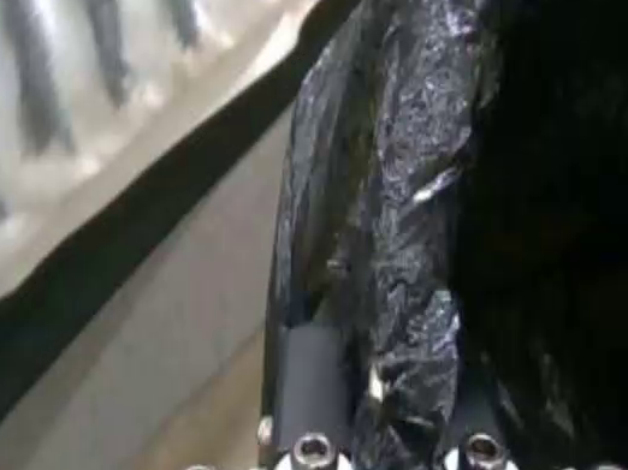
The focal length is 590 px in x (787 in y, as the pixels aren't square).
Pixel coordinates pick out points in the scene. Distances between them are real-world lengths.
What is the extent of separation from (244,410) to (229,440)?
0.105ft

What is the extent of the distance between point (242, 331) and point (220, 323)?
0.125 feet

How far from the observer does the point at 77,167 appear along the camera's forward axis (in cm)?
30.3

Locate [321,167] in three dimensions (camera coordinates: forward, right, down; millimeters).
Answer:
(136, 2, -11)

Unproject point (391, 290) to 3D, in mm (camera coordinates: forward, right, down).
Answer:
(95, 12, 7)

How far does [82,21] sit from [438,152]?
0.237 metres

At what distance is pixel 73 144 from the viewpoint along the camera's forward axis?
29.3 cm

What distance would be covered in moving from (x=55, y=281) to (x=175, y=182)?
0.118 meters

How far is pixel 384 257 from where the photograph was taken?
9.6 cm

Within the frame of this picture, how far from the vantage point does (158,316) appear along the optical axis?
532mm

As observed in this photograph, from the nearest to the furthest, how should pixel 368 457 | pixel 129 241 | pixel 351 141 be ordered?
pixel 368 457 → pixel 351 141 → pixel 129 241

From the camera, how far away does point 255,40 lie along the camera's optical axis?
44.8cm

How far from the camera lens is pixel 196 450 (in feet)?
1.891

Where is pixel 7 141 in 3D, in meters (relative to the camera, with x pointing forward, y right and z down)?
(0.257, -0.132, -0.030)

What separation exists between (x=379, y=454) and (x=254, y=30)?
374mm

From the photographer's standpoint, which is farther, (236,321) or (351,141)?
(236,321)

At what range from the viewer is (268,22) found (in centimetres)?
45.3

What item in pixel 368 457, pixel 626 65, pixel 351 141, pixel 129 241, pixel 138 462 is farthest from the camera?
pixel 138 462

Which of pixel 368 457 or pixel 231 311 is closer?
pixel 368 457

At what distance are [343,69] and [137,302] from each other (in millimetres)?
407

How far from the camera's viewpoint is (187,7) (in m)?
0.356

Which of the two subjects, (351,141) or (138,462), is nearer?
(351,141)

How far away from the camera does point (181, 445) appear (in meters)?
0.579
